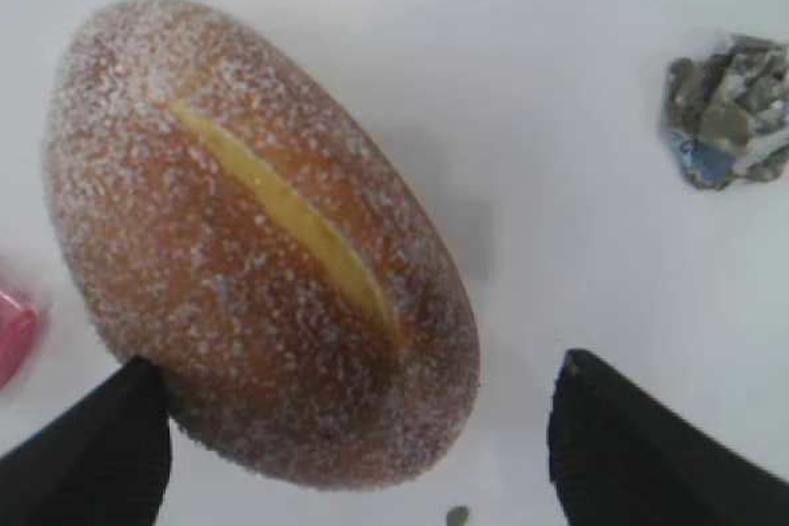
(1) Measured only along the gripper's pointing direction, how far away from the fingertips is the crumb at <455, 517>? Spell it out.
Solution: Three centimetres.
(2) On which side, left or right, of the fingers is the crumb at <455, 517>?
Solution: Right.
